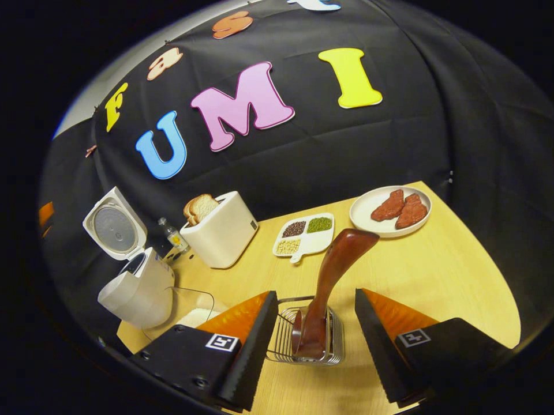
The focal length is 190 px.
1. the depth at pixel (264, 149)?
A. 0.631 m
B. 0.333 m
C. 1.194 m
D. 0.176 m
A
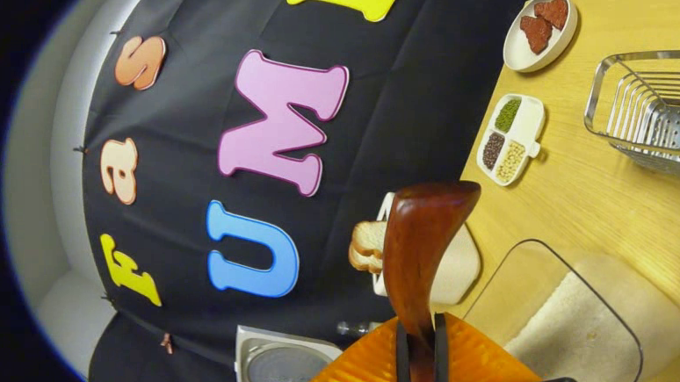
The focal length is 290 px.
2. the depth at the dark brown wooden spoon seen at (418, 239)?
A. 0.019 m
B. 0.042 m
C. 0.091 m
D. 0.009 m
C
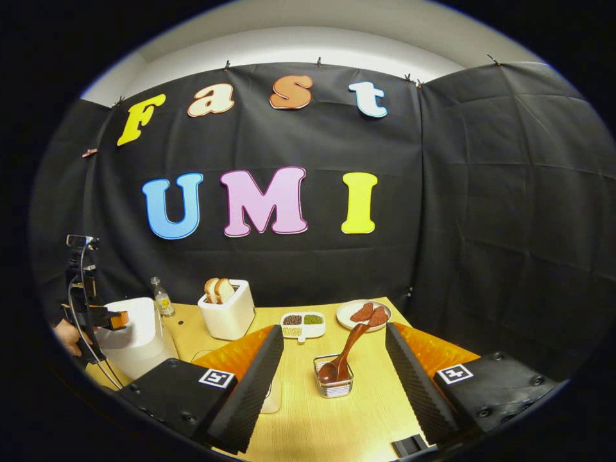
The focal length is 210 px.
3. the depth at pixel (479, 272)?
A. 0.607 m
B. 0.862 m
A
